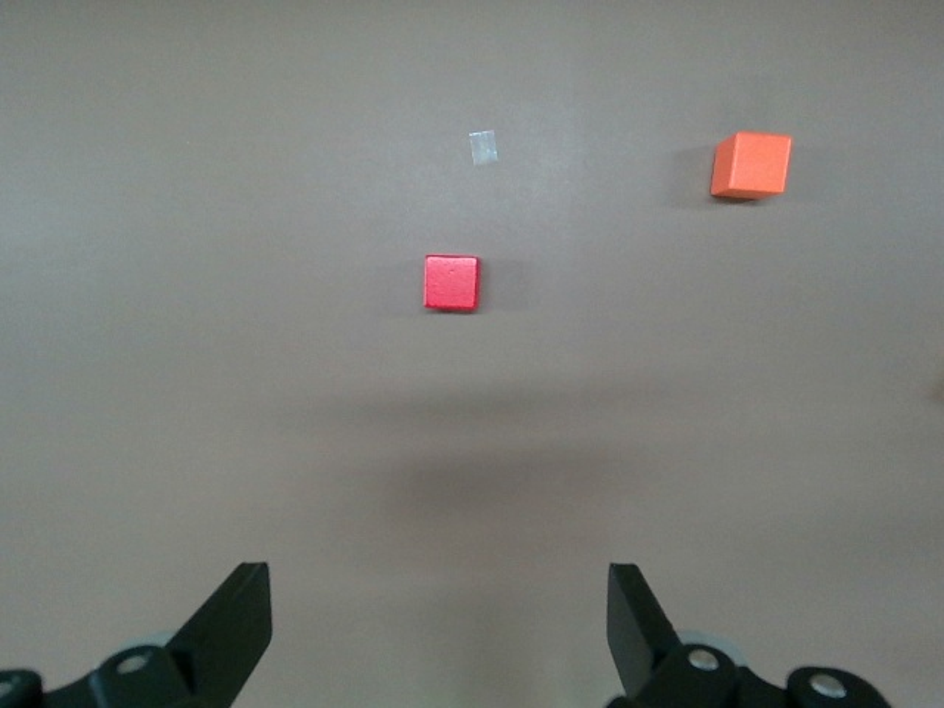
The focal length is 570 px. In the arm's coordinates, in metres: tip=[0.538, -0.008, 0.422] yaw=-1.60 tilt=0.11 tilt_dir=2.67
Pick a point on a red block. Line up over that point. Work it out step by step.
Red block: at (453, 282)
Spot straight below the gripper: (486, 341)
Offset right in the picture ≈ -0.029 m
Offset up in the picture ≈ 0.063 m
Picture right, in the arm's axes = (cos(yaw), sin(yaw)) = (cos(-1.60), sin(-1.60)) = (-0.029, -1.000)
Picture up, in the arm's axes = (-sin(yaw), cos(yaw)) = (1.000, -0.029)
Move = offset right * picture right + offset up * picture up = -0.029 * (-0.029, -1.000) + 0.063 * (1.000, -0.029) = (0.064, 0.027) m
Target = tip + move = (0.538, -0.008) + (0.064, 0.027) = (0.602, 0.019) m
Length of the move = sqrt(0.064^2 + 0.027^2) = 0.069 m
Lined up to begin with (within 0.02 m)? 0.069 >= 0.02, so no
